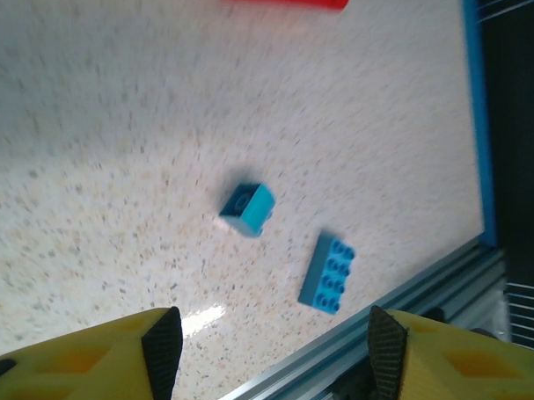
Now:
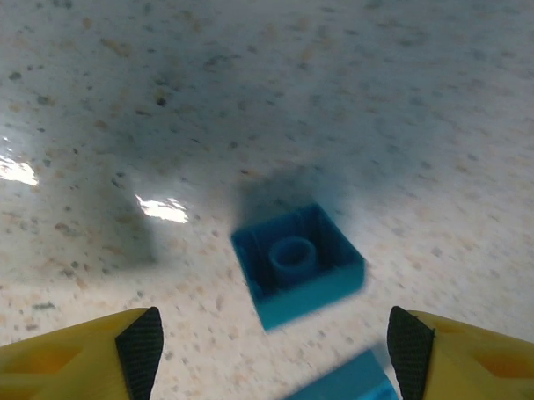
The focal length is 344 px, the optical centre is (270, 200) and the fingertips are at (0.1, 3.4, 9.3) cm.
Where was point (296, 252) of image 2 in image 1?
[243, 201]
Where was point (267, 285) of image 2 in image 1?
[235, 215]
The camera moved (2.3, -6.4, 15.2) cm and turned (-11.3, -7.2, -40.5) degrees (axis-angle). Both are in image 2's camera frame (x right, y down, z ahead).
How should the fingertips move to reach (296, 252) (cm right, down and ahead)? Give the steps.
In image 1: (243, 201)
Lens distortion: small
Without the rotation = (243, 201) rotated by (11.3, 7.2, 40.5) degrees = (312, 134)
Disparity in y = 134 - 252 = -118 px
Pixels from centre = 134 - 200 = -66 px
Depth = (focal length * move down - pixels from centre * move ahead) / disparity = (344 * (-6.4) - (-66) * 15.2) / (-118) = (-2201.6 - (-1003.2)) / (-118) = -1198.4 / (-118) = 10.2 cm
Right of the camera = (x - centre x) * depth / focal length = (296 - 270) * 10.2 / 344 = 0.8 cm
Down from the camera = (y - centre y) * depth / focal length = (252 - 200) * 10.2 / 344 = 1.5 cm
From the fingertips = (right, down, depth) - fingertips = (0.8, 1.5, 10.2) - (0.1, 3.4, 9.3) = (0.7, -1.9, 0.9) cm
Is that point where the fingertips would close? no
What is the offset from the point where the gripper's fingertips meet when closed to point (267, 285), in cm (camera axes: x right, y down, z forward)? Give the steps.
In image 1: (235, 215)
Lens distortion: small
Without the rotation = (235, 215) rotated by (11.3, 7.2, 40.5) degrees = (297, 140)
Disparity in y = 140 - 285 = -145 px
Pixels from centre = 140 - 200 = -60 px
Depth = (focal length * move down - pixels from centre * move ahead) / disparity = (344 * (-6.4) - (-60) * 15.2) / (-145) = (-2201.6 - (-912)) / (-145) = -1289.6 / (-145) = 8.9 cm
Right of the camera = (x - centre x) * depth / focal length = (267 - 270) * 8.9 / 344 = -0.1 cm
Down from the camera = (y - centre y) * depth / focal length = (285 - 200) * 8.9 / 344 = 2.2 cm
From the fingertips = (right, down, depth) - fingertips = (-0.1, 2.2, 8.9) - (0.1, 3.4, 9.3) = (-0.2, -1.2, -0.4) cm
Is that point where the fingertips would close? maybe
